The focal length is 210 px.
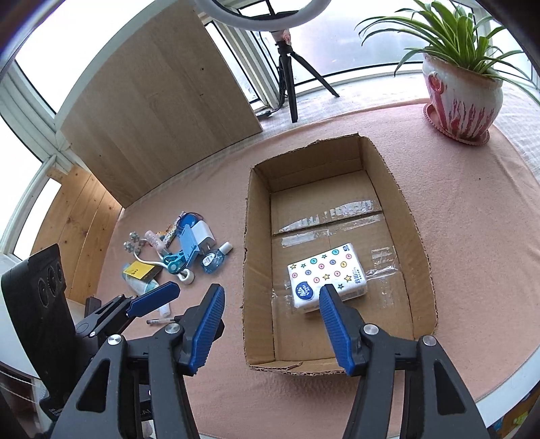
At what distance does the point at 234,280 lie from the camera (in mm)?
283

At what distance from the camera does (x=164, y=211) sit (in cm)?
45.6

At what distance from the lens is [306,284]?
0.200 metres

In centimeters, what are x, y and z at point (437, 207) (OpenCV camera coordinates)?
(21.9, -3.5, 20.7)

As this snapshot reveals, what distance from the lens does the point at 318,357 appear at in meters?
0.188

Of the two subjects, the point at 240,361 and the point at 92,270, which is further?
the point at 92,270

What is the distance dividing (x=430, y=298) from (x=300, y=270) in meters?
0.133

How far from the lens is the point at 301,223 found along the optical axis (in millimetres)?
275

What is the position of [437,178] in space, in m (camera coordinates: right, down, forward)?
(0.241, -0.081, 0.222)

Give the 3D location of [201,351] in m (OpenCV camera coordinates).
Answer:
(-0.028, 0.047, 0.071)

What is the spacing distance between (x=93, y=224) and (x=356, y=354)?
2.538 ft

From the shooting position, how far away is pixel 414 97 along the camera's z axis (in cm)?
31.9

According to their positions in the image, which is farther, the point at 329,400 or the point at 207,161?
the point at 207,161

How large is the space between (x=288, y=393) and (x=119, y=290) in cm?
44.7

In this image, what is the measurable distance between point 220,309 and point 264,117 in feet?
1.684

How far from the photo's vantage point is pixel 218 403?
0.654ft

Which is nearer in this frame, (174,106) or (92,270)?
(174,106)

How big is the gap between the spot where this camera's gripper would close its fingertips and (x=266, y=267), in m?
0.121

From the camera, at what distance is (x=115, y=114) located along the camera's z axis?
36.6 cm

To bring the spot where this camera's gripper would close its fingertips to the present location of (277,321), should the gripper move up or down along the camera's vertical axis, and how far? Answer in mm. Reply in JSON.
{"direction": "down", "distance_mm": 64}

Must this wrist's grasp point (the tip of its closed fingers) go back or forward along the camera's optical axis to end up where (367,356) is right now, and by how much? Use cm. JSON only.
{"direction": "back", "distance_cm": 7.0}

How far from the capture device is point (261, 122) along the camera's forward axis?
47.8cm

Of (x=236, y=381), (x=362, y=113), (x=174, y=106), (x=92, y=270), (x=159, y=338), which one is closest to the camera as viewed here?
(x=159, y=338)

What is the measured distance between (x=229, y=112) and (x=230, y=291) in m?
0.382

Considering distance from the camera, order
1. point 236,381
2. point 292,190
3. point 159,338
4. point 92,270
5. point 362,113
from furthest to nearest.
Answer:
1. point 92,270
2. point 362,113
3. point 292,190
4. point 236,381
5. point 159,338

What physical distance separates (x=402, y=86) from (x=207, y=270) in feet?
2.030

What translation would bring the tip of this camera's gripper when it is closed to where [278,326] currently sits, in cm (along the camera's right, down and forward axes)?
(0.8, 6.8, 9.1)
